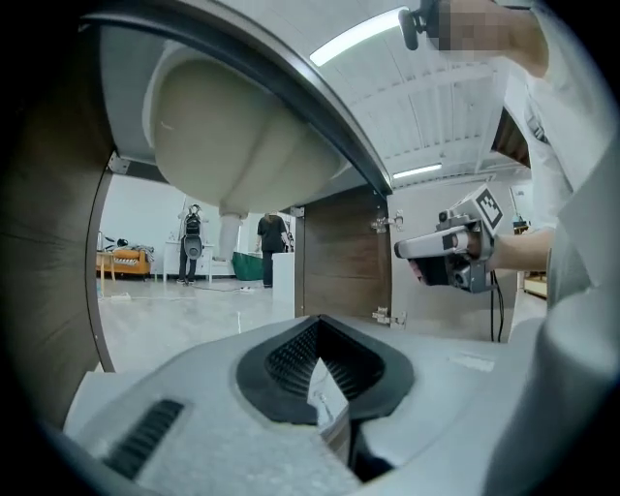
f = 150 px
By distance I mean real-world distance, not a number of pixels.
Q: How much distance lies between the spot at 230,252 and the spot at 405,147, point to point? Tell me briefly.
A: 12.6 feet
Q: What distance separates the spot at 230,252 from the camera? Tell me briefly.
A: Its depth is about 1.0 feet.
Q: Let me know the depth of the spot at 179,209. Tell me briefly.
A: Somewhere near 8.8 feet.
Q: Depth estimate for the spot at 211,302, please. Tell me briefly.
A: The camera is 4.4 feet from the spot at 211,302.
Q: For this image, is the camera closer to the spot at 186,237 or not, when compared with the spot at 405,147?
A: Yes.
Q: What is the distance between the spot at 186,237 and the spot at 211,302, measured point to point? Tell me briefly.
A: It comes to 5.3 feet.
Q: what is distance of the spot at 385,247 to the camera
Tell me briefly.
A: Estimated at 1.5 feet.
